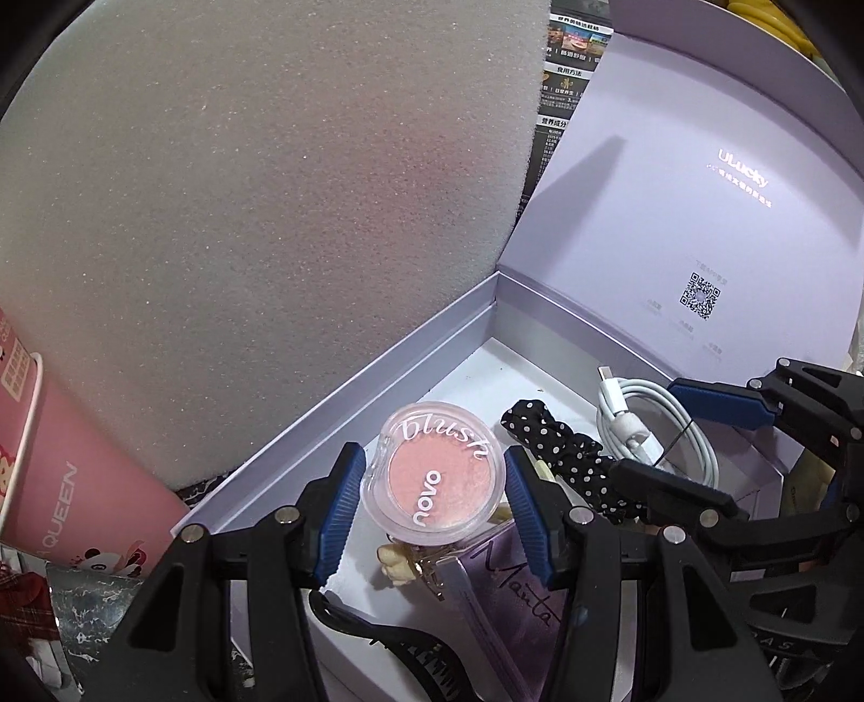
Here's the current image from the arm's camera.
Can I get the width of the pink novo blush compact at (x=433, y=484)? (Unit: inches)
1.9
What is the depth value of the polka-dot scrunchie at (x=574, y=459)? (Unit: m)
0.150
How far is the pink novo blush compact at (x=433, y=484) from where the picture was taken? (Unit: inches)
4.4
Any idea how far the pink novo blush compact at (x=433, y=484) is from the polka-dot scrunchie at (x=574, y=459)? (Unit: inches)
3.2
